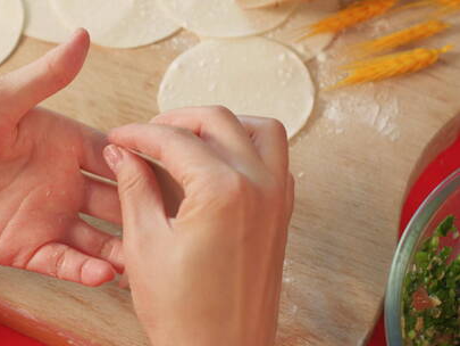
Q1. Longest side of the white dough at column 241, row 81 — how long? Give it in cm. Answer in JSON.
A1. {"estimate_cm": 8.6}

